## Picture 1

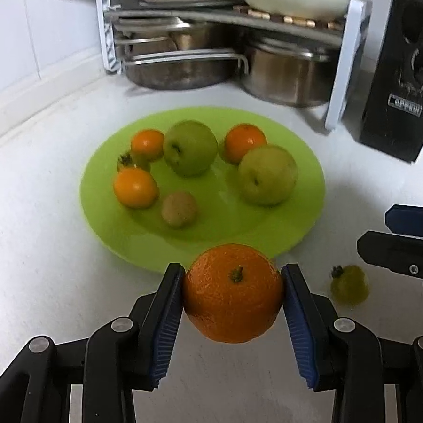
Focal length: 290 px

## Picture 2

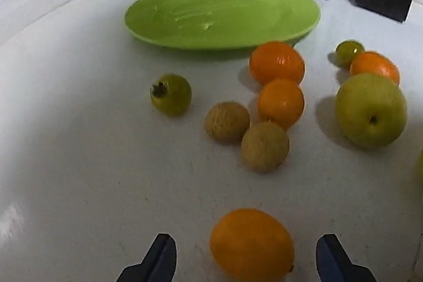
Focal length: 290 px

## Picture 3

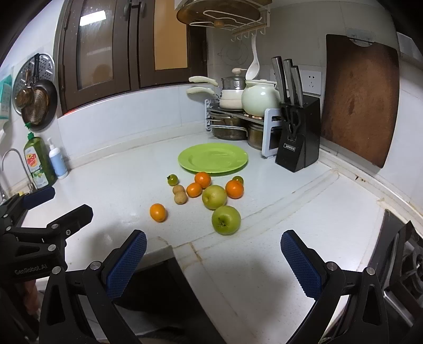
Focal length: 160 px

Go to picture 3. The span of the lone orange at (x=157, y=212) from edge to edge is 4 cm.
